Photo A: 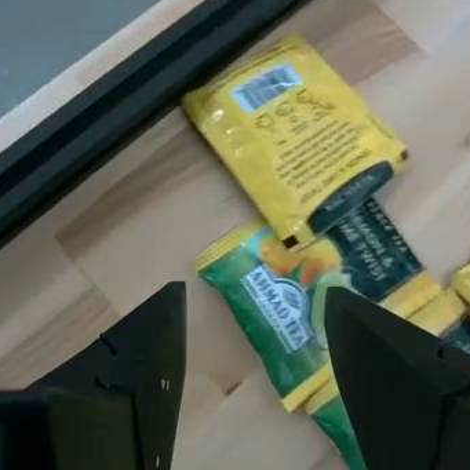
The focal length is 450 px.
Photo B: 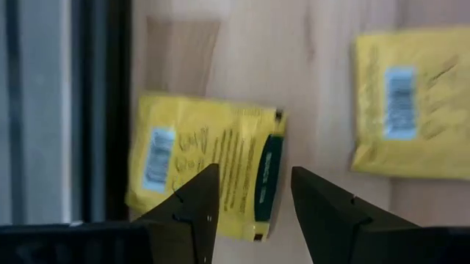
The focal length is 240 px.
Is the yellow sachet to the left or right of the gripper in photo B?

right

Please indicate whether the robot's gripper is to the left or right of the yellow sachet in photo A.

left

